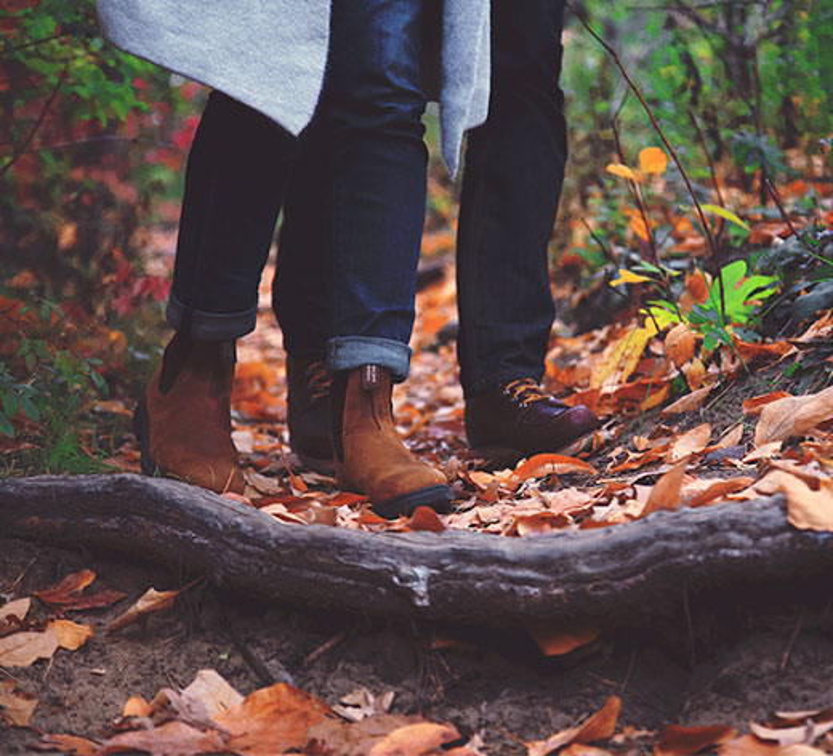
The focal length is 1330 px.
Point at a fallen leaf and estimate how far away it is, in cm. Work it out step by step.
Position in the image: (76, 593)
Edges: (34, 593), (124, 595)
Apparent span = sqrt((124 - 34)^2 + (595 - 593)^2) = 90 px
True span ≈ 9.2 cm
Distance from the camera = focal length * true span / apparent span = 1330 * 9.2 / 90 = 136.0 cm
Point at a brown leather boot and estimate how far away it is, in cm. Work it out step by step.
Position in the image: (191, 417)
Edges: (186, 337), (194, 484)
Apparent span = sqrt((194 - 186)^2 + (484 - 337)^2) = 147 px
True span ≈ 17.6 cm
Distance from the camera = focal length * true span / apparent span = 1330 * 17.6 / 147 = 159.2 cm
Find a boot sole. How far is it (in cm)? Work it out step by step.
Position in the image: (519, 454)
Edges: (473, 454), (591, 442)
Apparent span = sqrt((591 - 473)^2 + (454 - 442)^2) = 119 px
True span ≈ 15.8 cm
Distance from the camera = focal length * true span / apparent span = 1330 * 15.8 / 119 = 176.6 cm
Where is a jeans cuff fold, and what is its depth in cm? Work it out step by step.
Position in the image: (210, 321)
Edges: (165, 316), (253, 327)
Apparent span = sqrt((253 - 165)^2 + (327 - 316)^2) = 89 px
True span ≈ 10.4 cm
Distance from the camera = focal length * true span / apparent span = 1330 * 10.4 / 89 = 155.4 cm
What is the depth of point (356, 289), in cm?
149.9
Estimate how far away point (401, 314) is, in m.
1.519
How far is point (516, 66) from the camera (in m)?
1.734
